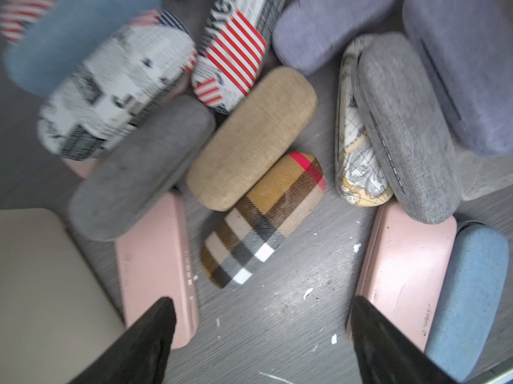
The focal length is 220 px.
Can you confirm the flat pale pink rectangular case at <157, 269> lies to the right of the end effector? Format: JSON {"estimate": false}
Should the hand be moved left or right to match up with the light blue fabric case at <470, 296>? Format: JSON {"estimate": "right"}
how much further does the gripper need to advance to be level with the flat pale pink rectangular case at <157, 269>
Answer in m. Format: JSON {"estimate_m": 0.102}
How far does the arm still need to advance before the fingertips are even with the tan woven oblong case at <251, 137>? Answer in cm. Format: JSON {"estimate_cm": 14.6}
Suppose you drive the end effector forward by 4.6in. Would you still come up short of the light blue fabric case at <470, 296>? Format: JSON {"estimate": false}
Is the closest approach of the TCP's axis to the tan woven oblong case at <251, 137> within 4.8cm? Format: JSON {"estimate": true}
